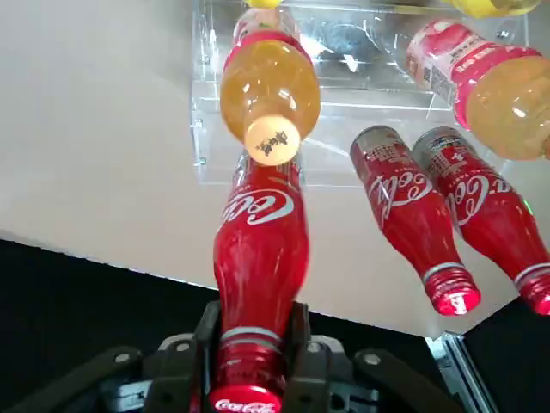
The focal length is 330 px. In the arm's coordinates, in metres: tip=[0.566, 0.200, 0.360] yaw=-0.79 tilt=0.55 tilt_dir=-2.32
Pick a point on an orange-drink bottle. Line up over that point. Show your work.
Orange-drink bottle: pixel (271, 90)
Where the gripper would land: (265, 77)
Gap right in the image ~ 0.008 m
Gap up in the image ~ 0.072 m, ignoring height (the point only appears below the landing spot because of the viewpoint)
Image right, in the arm's axes = (cos(yaw), sin(yaw)) = (cos(-0.79), sin(-0.79)) = (0.704, -0.710)
Image up, in the arm's axes = (-sin(yaw), cos(yaw)) = (0.710, 0.704)
Move = gap right * image right + gap up * image up = 0.008 * (0.704, -0.710) + 0.072 * (0.710, 0.704) = (0.057, 0.045) m
Goal = tip + move = (0.566, 0.200) + (0.057, 0.045) = (0.623, 0.245) m
Distance to move = sqrt(0.057**2 + 0.045**2) = 0.073 m
Lined up before moving (within 0.02 m)? 0.073 >= 0.02, so no
